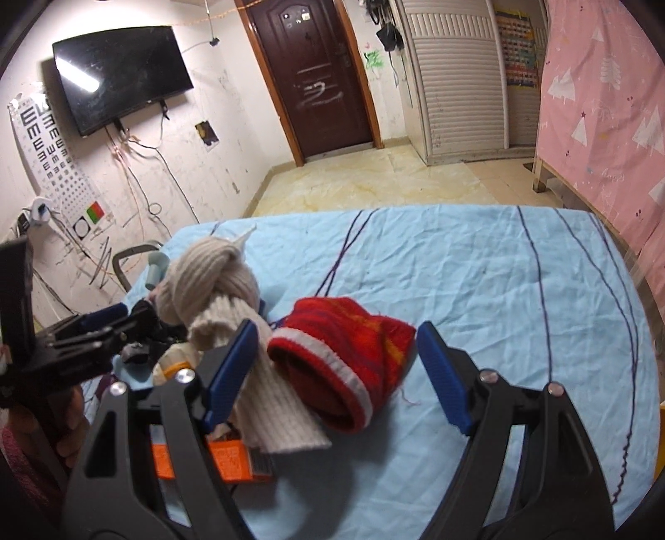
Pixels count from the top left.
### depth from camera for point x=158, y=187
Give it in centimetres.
103.2

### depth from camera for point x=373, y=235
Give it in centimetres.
22.6

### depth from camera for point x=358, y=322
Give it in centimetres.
14.1

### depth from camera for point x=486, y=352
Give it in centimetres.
12.6

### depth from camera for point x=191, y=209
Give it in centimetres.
128.9

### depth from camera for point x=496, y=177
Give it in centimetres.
152.7

